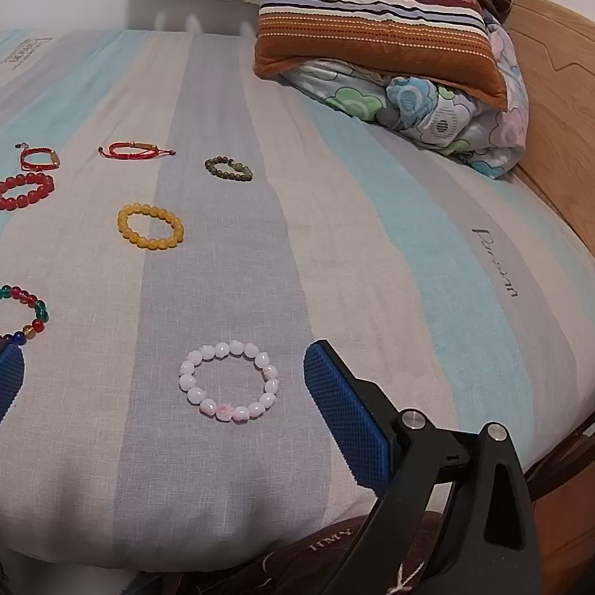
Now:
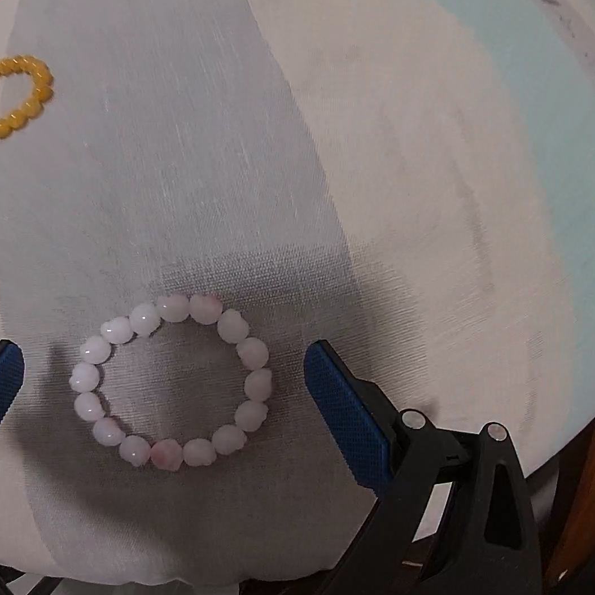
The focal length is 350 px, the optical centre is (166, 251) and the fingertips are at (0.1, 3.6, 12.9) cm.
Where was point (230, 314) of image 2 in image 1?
[263, 354]
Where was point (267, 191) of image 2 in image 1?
[282, 312]
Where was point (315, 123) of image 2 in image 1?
[307, 291]
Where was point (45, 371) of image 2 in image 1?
[162, 362]
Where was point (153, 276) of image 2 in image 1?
[226, 335]
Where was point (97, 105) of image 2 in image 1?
[208, 254]
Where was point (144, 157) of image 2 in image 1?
[229, 284]
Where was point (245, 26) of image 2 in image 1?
[283, 239]
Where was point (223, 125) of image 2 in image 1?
[266, 281]
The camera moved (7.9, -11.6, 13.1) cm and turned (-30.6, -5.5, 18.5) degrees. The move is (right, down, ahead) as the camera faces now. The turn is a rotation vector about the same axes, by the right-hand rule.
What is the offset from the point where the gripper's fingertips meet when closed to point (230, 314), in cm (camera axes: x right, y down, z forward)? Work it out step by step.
In image 1: (263, 354)
Lens distortion: small
Corrected for the turn = (263, 354) rotated by (30.6, 5.5, -18.5) degrees = (300, 122)
Shift in y = 122 - 314 = -192 px
Pixels from centre = 122 - 251 = -129 px
Depth = (focal length × move down - pixels from centre × move ahead) / shift = (350 × (-11.6) - (-129) × 13.1) / (-192) = (-4060 - (-1689.9)) / (-192) = -2370.1 / (-192) = 12.3 cm
Right of the camera = (x - centre x) × depth / focal length = (230 - 166) × 12.3 / 350 = 2.2 cm
Down from the camera = (y - centre y) × depth / focal length = (314 - 251) × 12.3 / 350 = 2.2 cm
From the fingertips = (right, down, depth) - fingertips = (2.2, 2.2, 12.3) - (0.1, 3.6, 12.9) = (2.1, -1.4, -0.6) cm
Between the fingers? maybe
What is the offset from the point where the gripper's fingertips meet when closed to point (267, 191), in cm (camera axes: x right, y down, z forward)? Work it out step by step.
In image 1: (282, 312)
Lens distortion: small
Corrected for the turn = (282, 312) rotated by (30.6, 5.5, -18.5) degrees = (315, 67)
Shift in y = 67 - 191 = -124 px
Pixels from centre = 67 - 251 = -184 px
Depth = (focal length × move down - pixels from centre × move ahead) / shift = (350 × (-11.6) - (-184) × 13.1) / (-124) = (-4060 - (-2410.4)) / (-124) = -1649.6 / (-124) = 13.3 cm
Right of the camera ≈ 4.0 cm
Down from the camera ≈ -2.4 cm
From the fingertips = (right, down, depth) - fingertips = (4.0, -2.4, 13.3) - (0.1, 3.6, 12.9) = (3.9, -6.0, 0.4) cm
Between the fingers? no
